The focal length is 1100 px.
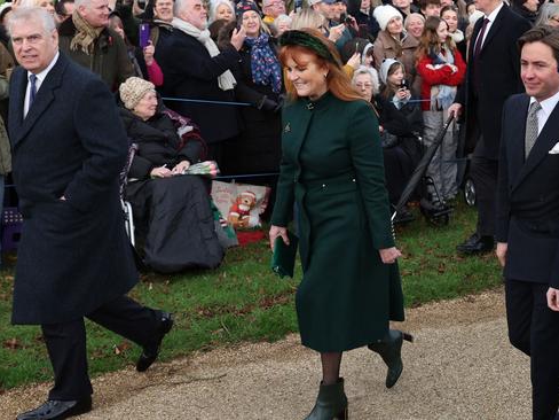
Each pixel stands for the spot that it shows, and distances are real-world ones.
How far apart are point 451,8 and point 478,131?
3.67m

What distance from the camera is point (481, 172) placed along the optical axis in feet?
29.1

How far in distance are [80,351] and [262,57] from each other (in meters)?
4.92

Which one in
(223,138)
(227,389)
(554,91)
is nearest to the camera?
(554,91)

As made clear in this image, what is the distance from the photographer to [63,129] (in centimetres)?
551

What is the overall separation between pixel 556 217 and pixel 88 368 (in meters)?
2.93

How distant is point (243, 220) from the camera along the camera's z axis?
10.2 meters

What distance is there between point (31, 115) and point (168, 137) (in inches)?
132

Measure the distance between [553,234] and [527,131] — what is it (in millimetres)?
505

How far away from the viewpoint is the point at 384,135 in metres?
10.1

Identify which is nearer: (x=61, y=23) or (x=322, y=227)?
(x=322, y=227)

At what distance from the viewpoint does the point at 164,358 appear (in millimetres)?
6644

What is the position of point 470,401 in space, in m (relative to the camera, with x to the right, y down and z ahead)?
(1.02, 1.02, 5.89)

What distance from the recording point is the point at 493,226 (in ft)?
29.4

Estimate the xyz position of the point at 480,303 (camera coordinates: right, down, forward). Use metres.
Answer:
(1.44, 0.67, 7.84)

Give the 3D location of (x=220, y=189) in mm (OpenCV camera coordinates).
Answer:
(-540, -183, 10109)

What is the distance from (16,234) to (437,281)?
3.49 meters

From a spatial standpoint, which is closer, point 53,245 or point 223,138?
point 53,245

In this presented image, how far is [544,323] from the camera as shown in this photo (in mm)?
4967

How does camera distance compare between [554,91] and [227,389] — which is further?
[227,389]

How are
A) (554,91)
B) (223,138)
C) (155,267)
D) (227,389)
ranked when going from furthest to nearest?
(223,138), (155,267), (227,389), (554,91)

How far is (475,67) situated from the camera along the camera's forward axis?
8.83 m

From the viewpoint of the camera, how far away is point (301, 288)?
18.0ft
